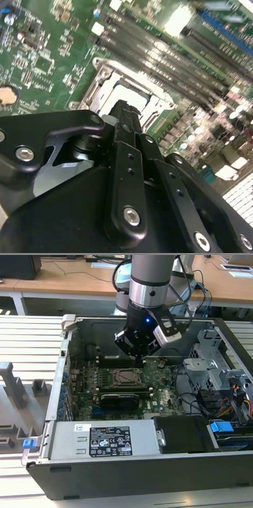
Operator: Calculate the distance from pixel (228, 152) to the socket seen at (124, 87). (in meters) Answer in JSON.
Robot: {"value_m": 0.15}
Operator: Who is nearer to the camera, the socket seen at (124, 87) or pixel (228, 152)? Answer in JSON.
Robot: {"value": "socket seen at (124, 87)"}
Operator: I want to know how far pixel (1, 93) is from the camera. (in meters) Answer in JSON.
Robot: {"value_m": 0.21}
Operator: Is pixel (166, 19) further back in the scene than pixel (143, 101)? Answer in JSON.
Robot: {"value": false}
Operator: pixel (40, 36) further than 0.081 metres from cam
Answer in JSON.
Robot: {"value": true}
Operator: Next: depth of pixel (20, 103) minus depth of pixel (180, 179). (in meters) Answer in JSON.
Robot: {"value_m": 0.13}
